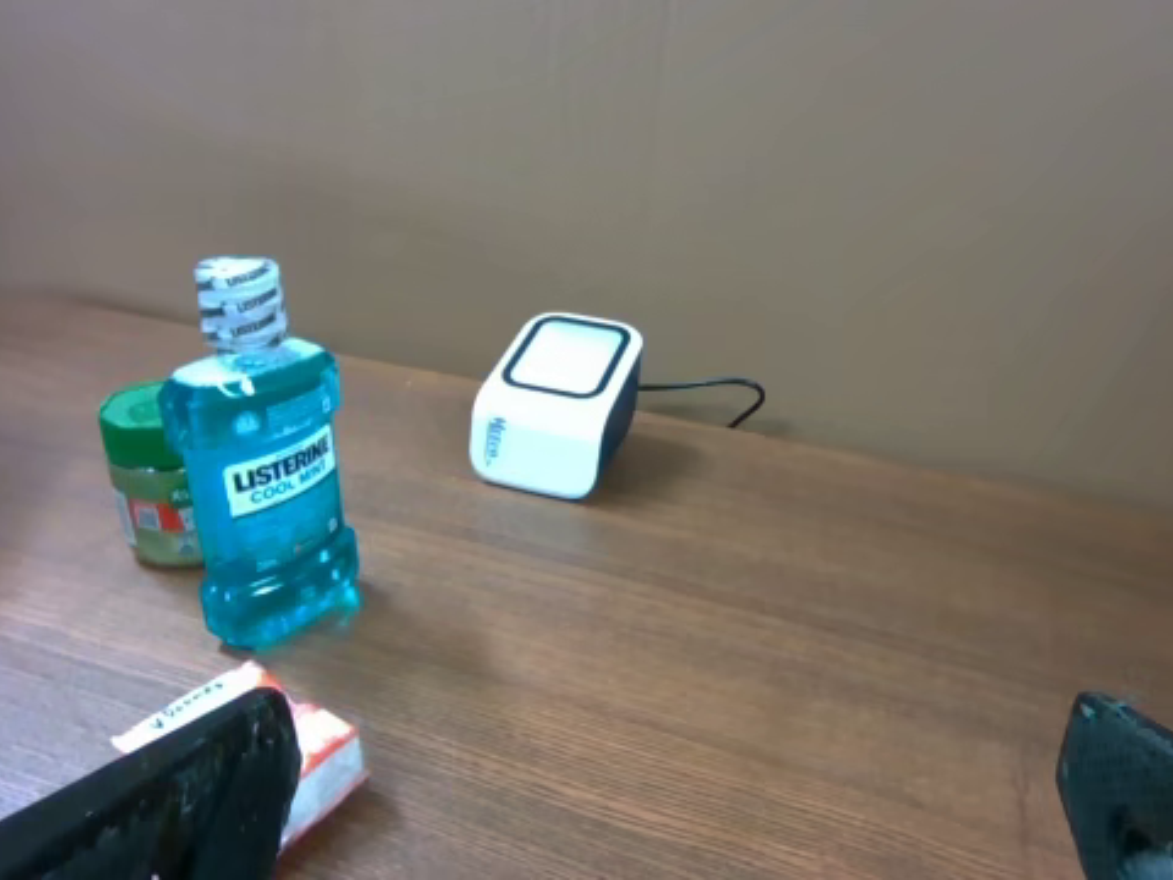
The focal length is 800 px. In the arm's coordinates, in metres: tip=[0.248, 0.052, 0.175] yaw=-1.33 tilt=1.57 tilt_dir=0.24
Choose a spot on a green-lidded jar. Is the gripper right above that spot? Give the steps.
Green-lidded jar: at (145, 465)
Going straight down, the gripper lands: below the image
Error right in the image ≈ -0.252 m
Error up in the image ≈ 0.270 m
Image right, in the arm's axes = (cos(yaw), sin(yaw)) = (cos(-1.33), sin(-1.33)) = (0.238, -0.971)
Image up, in the arm's axes = (-sin(yaw), cos(yaw)) = (0.971, 0.238)
Move = error right × image right + error up × image up = -0.252 × (0.238, -0.971) + 0.270 × (0.971, 0.238) = (0.202, 0.309) m
Goal = tip + move = (0.248, 0.052) + (0.202, 0.309) = (0.450, 0.361) m
Length of the move = √(0.202² + 0.309²) = 0.369 m
Lined up (within 0.02 m)? 0.369 ≥ 0.02, so no
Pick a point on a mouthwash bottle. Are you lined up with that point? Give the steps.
Mouthwash bottle: at (250, 402)
Going straight down, the gripper lands: below the image
Error right in the image ≈ -0.172 m
Error up in the image ≈ 0.228 m
Image right, in the arm's axes = (cos(yaw), sin(yaw)) = (cos(-1.33), sin(-1.33)) = (0.238, -0.971)
Image up, in the arm's axes = (-sin(yaw), cos(yaw)) = (0.971, 0.238)
Move = error right × image right + error up × image up = -0.172 × (0.238, -0.971) + 0.228 × (0.971, 0.238) = (0.180, 0.221) m
Goal = tip + move = (0.248, 0.052) + (0.180, 0.221) = (0.428, 0.273) m
Length of the move = √(0.180² + 0.221²) = 0.285 m
Lined up (within 0.02 m)? 0.285 ≥ 0.02, so no
